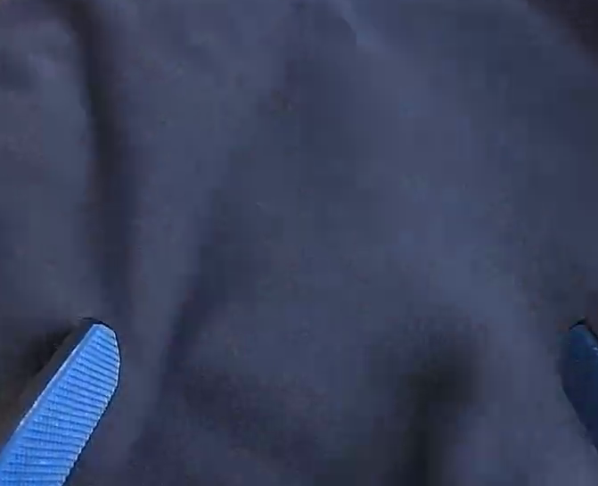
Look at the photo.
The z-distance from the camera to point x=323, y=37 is 6 in.
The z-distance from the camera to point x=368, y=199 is 6 in.
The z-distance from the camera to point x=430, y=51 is 6 in.
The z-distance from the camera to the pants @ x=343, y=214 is 5 in.
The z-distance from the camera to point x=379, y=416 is 5 in.
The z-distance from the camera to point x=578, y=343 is 4 in.
